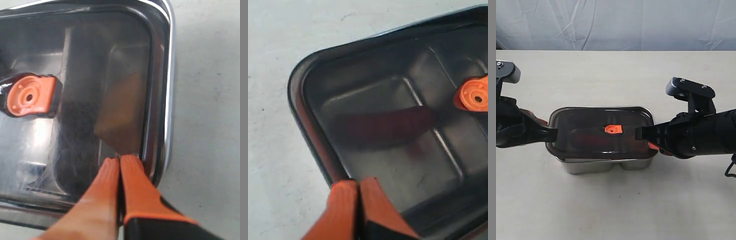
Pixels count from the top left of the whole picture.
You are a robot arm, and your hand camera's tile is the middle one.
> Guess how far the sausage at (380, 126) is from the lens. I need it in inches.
It's roughly 9.8 inches from the lens.
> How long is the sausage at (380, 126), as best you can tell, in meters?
I'd say 0.092 meters.
